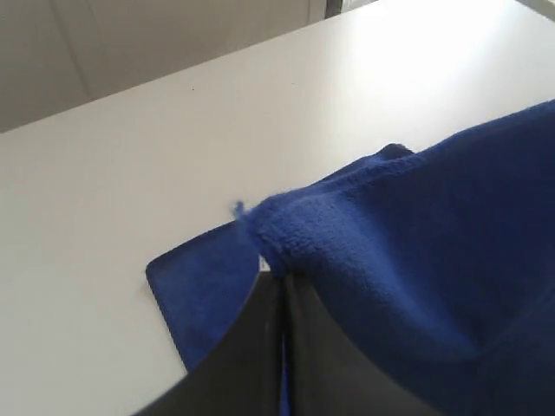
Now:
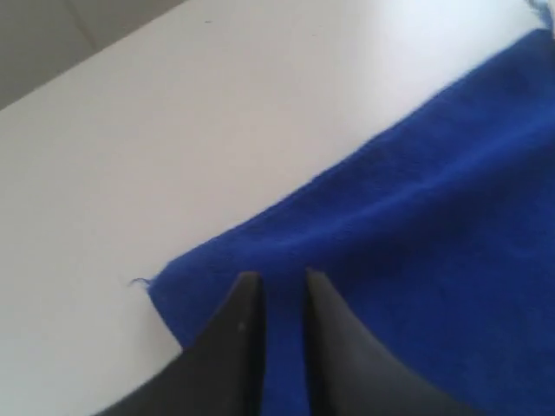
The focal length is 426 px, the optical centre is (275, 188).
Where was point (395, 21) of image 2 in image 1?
[326, 111]
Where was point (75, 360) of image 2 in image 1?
[59, 305]
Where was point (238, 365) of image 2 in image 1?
on the gripper
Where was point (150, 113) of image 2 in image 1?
[139, 143]
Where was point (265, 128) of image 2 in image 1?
[224, 167]
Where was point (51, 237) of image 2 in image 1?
[50, 219]
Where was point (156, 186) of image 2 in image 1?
[137, 195]
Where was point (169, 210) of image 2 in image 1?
[144, 212]
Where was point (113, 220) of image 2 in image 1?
[100, 214]
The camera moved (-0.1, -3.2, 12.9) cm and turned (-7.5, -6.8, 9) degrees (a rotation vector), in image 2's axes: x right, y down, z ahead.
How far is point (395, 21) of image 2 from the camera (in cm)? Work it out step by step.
Same point in image 1: (326, 111)
Lens distortion: small
Corrected for the turn = (326, 111) rotated by (7.5, 6.8, -9) degrees = (363, 38)
Parallax in x = 363 - 395 = -32 px
Pixels from centre = 363 - 275 = 88 px
Depth = (focal length * move right - pixels from centre * move ahead) / parallax = (426 * (-0.1) - 88 * 12.9) / (-32) = (-42.6 - 1135.2) / (-32) = -1177.8 / (-32) = 36.8 cm
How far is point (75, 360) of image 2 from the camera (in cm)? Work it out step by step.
Same point in image 1: (59, 305)
Lens distortion: small
Corrected for the turn = (59, 305) rotated by (7.5, 6.8, -9) degrees = (139, 269)
Parallax in y = 269 - 360 = -91 px
Pixels from centre = 269 - 188 = 81 px
Depth = (focal length * move down - pixels from centre * move ahead) / parallax = (426 * (-3.2) - 81 * 12.9) / (-91) = (-1363.2 - 1044.9) / (-91) = -2408.1 / (-91) = 26.5 cm
